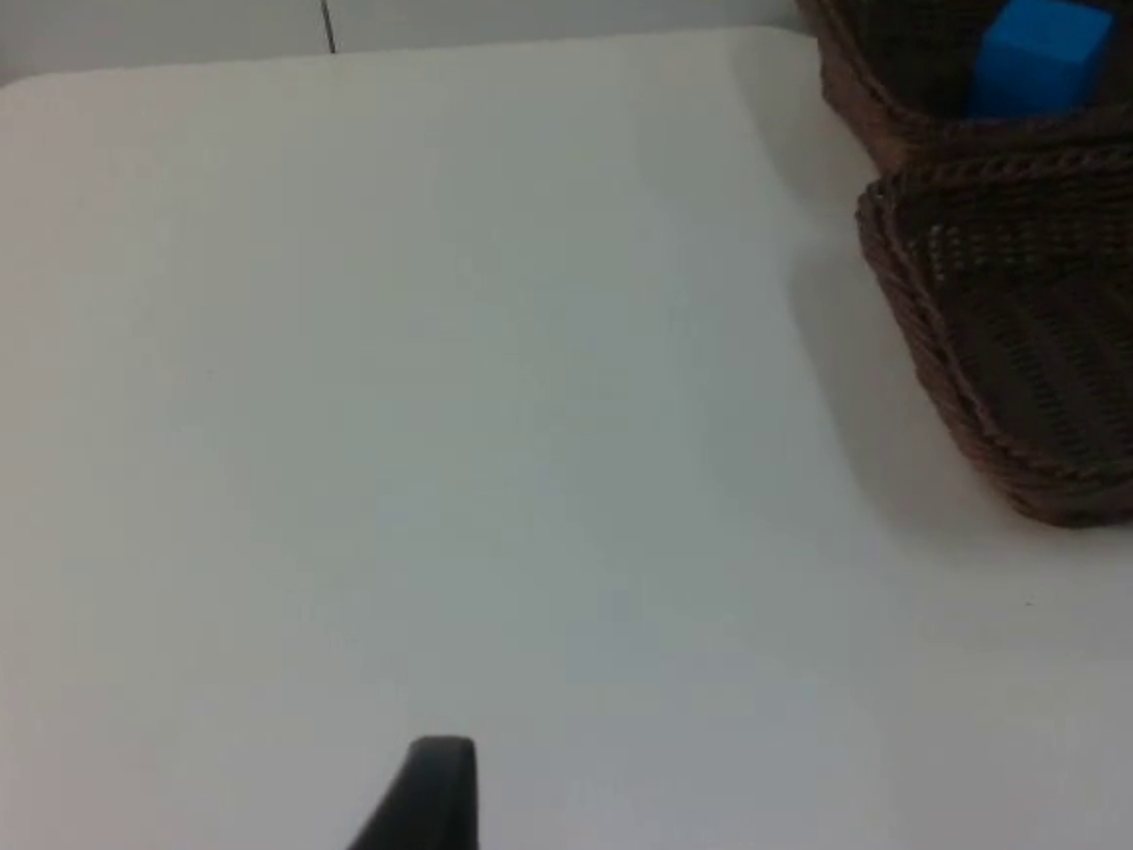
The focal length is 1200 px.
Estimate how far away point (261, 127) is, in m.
0.708
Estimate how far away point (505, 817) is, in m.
0.423
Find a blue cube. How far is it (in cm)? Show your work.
Pixel: (1045, 54)
Edges: (981, 46), (1094, 81)
Size in the image = √((1094 - 981)² + (81 - 46)²) = 118 px
Physical size ≈ 5.7 cm
Distance from the camera = focal length × physical size / size in the image = 1200 × 5.7 / 118 = 58.0 cm
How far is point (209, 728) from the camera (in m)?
0.450
